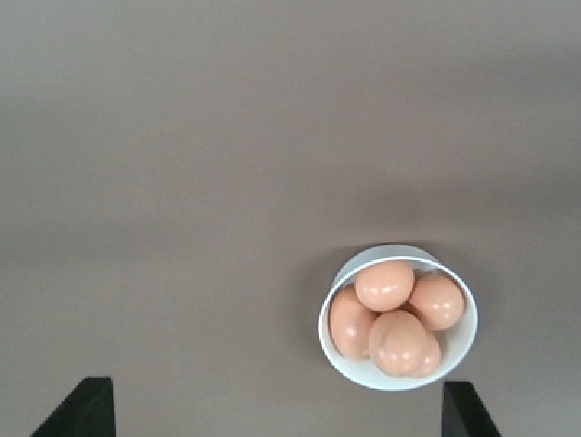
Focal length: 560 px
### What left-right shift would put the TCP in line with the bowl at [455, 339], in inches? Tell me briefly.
About 4.6 inches right, I think.

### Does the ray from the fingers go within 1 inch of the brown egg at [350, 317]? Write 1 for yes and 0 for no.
0

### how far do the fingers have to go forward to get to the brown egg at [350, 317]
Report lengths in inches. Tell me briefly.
Close to 9.6 inches.

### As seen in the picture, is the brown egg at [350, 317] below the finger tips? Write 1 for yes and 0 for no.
0.

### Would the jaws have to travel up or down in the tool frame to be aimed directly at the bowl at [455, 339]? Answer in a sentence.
Shift down.

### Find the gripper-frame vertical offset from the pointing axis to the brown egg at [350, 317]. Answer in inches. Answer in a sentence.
Move 2.5 inches down.

